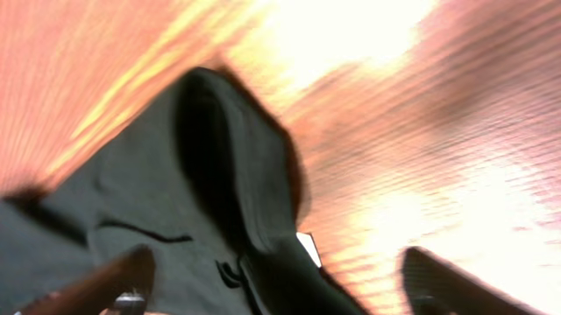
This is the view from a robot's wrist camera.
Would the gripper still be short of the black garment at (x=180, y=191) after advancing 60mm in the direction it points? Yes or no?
yes
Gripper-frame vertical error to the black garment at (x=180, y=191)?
34mm down
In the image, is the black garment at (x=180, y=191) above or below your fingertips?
above
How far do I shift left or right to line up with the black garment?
69mm to the left
